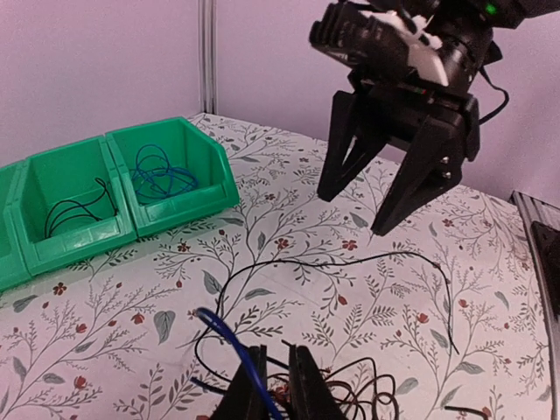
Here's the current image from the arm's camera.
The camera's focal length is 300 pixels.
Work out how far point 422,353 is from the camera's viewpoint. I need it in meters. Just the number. 0.211
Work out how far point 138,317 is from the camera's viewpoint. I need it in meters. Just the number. 0.229
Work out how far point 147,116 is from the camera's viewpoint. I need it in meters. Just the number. 0.582
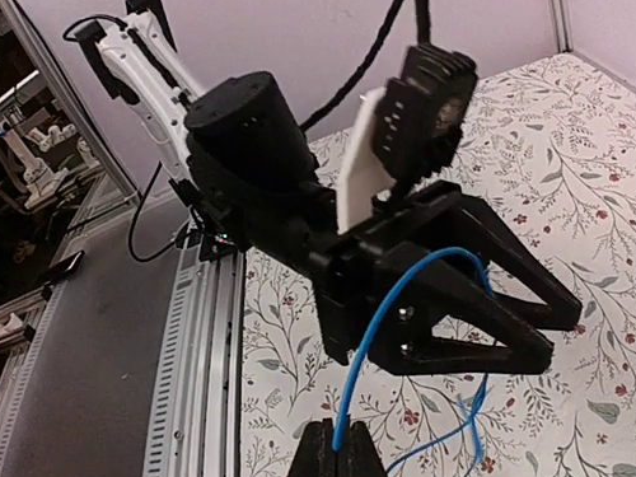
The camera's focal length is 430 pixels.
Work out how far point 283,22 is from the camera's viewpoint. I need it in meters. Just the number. 0.748
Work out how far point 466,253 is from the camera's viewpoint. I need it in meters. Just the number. 0.183
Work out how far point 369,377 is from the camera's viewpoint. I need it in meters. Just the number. 0.434
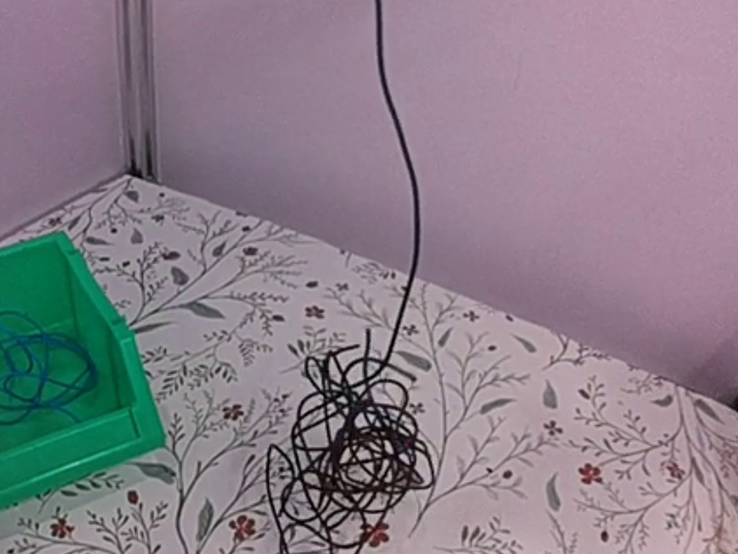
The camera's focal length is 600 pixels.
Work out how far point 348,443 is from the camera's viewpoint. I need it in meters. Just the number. 0.365
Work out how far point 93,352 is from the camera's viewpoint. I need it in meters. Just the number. 0.383
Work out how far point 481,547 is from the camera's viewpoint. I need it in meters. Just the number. 0.322
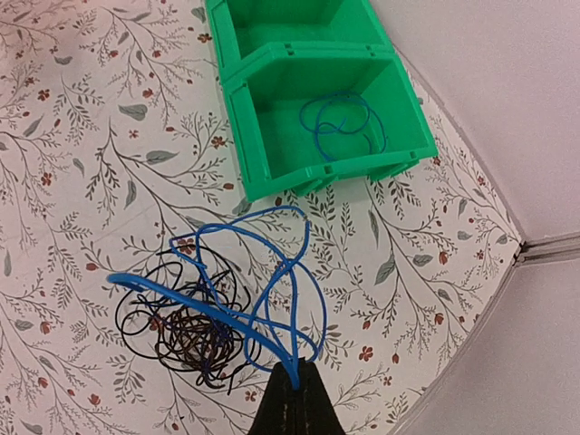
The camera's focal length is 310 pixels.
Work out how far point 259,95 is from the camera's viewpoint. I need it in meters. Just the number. 0.296
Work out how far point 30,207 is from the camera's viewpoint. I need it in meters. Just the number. 0.228
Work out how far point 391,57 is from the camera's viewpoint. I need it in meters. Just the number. 0.280
